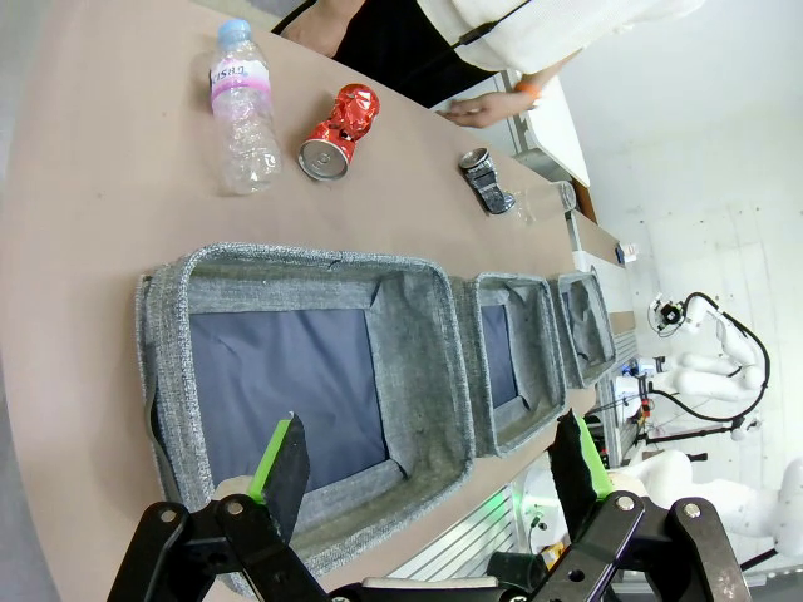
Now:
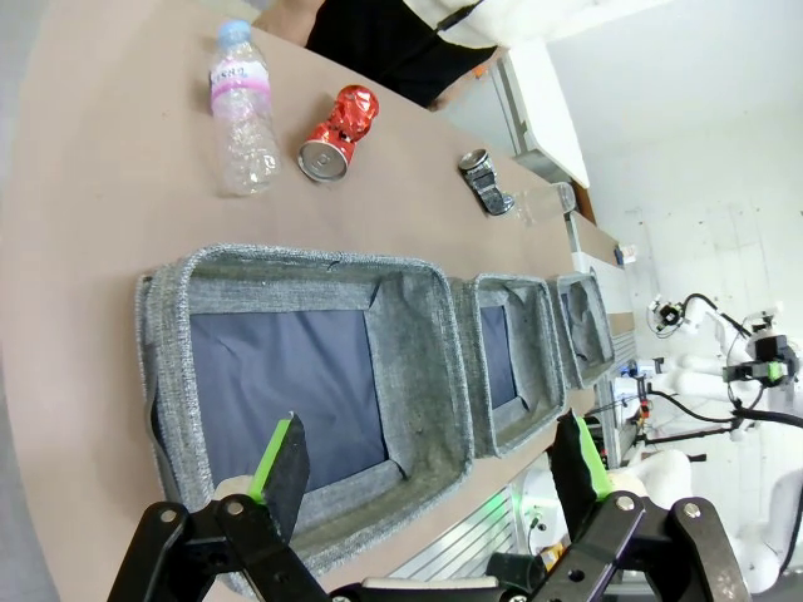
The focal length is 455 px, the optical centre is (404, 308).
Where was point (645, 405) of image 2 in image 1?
[646, 404]
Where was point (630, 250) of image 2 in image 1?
[631, 248]
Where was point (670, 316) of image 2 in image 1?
[671, 315]
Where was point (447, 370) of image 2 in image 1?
[448, 369]
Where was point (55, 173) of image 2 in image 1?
[55, 172]
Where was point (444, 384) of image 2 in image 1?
[445, 383]
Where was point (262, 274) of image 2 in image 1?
[263, 273]
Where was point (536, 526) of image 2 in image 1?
[537, 525]
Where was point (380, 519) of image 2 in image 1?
[381, 519]
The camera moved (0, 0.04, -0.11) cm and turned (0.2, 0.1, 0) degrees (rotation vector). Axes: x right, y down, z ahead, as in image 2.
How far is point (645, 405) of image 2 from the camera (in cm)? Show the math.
Same point in image 1: (646, 404)
Lens distortion: too large to triangulate
Estimated depth ~ 217.6 cm
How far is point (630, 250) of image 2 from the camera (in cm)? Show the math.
Same point in image 1: (631, 248)
Lens distortion: too large to triangulate
Estimated depth ~ 292.0 cm
